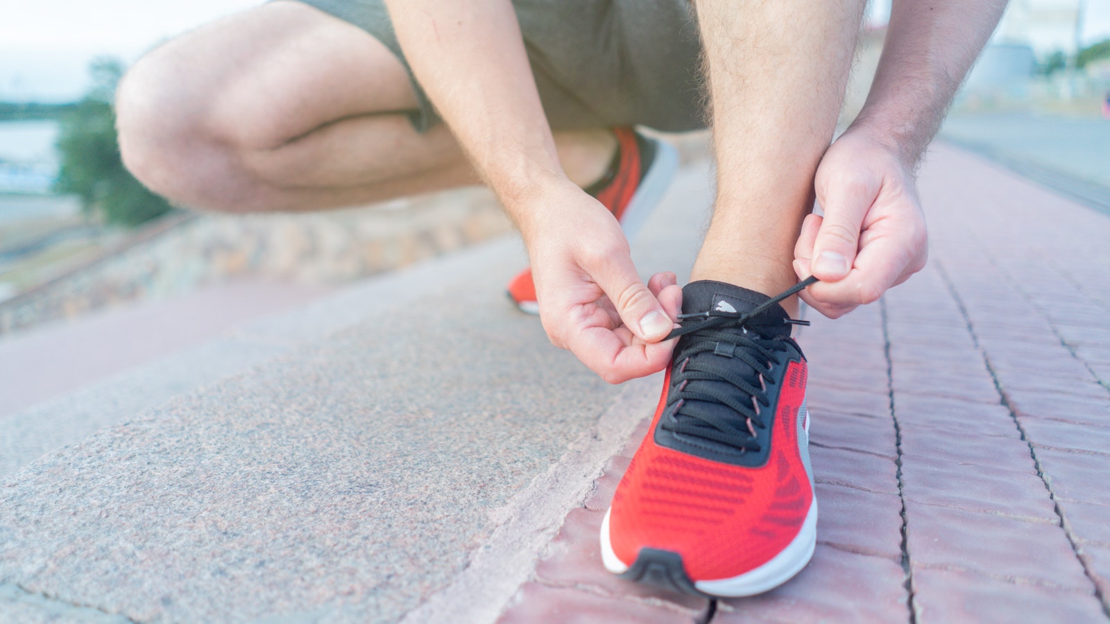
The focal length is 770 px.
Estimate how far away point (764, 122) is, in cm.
49.4
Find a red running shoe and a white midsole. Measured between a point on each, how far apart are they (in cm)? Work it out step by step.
Red running shoe: at (721, 457), depth ≈ 42.7 cm
White midsole: at (748, 579), depth ≈ 39.3 cm
Offset in the image plane ≈ 5.6 cm
Depth offset = 42.7 - 39.3 = 3.4 cm
Distance = √(offset in the image plane² + depth offset²) = √(5.6² + 3.4²) = 6.6 cm
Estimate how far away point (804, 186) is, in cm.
49.4
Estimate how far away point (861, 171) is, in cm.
46.7
